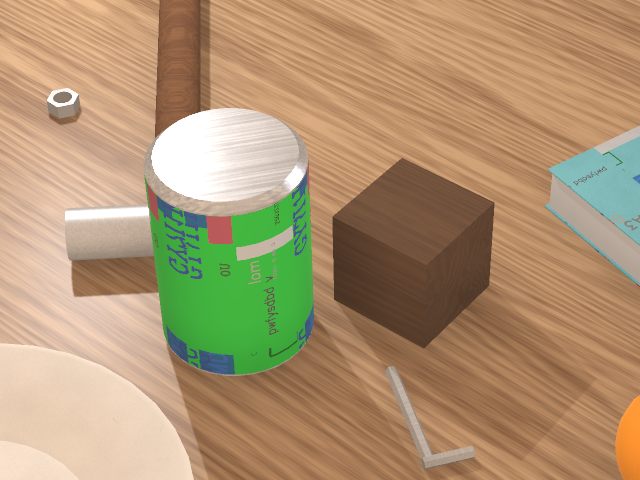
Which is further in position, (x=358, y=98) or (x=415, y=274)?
(x=358, y=98)

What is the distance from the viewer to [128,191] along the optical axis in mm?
881

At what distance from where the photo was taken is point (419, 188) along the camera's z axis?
792 millimetres

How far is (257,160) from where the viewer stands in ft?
2.38

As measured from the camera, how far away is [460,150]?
0.90 m

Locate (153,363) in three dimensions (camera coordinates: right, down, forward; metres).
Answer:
(-0.080, 0.060, 0.786)

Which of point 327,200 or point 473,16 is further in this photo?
point 473,16

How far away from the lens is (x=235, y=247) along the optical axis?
718 millimetres

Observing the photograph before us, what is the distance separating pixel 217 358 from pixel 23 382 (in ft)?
0.30

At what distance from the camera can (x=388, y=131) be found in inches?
35.99

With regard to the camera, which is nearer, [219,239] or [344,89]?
[219,239]

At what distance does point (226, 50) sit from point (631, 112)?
0.24 metres

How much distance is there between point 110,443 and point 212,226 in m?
0.11

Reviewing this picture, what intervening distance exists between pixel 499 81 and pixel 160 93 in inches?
7.75

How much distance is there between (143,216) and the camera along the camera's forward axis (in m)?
0.83

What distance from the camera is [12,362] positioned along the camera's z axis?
76.2 centimetres

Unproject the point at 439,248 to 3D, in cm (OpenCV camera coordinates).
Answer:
(5.6, 0.4, 76.0)
